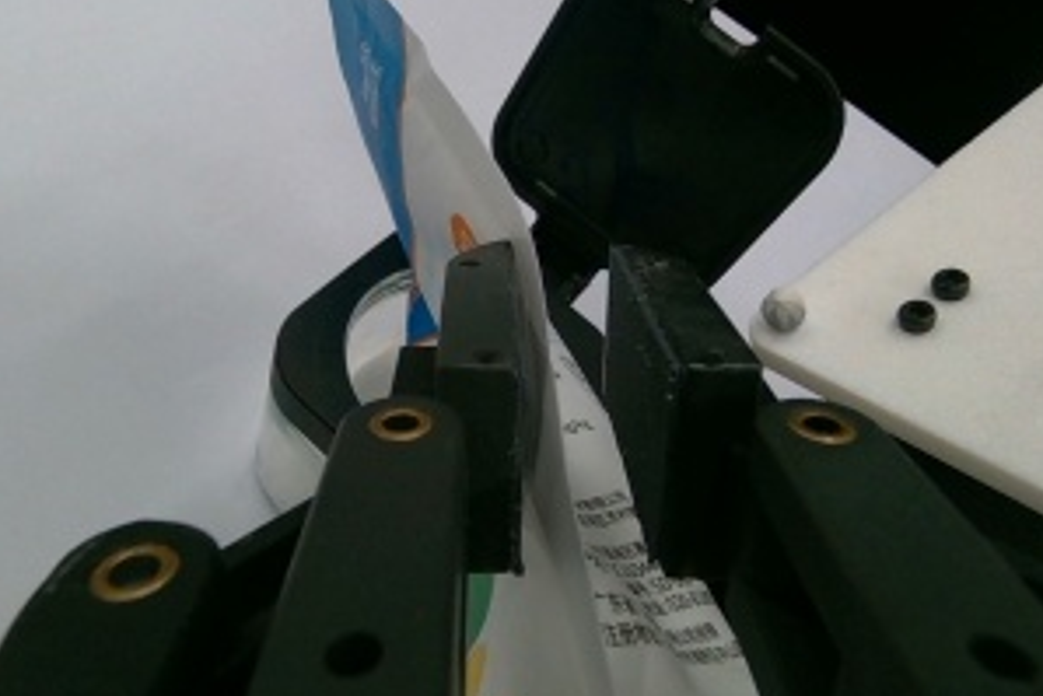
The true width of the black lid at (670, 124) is 2.8 inches.
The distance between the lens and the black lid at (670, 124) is 7.3 inches.
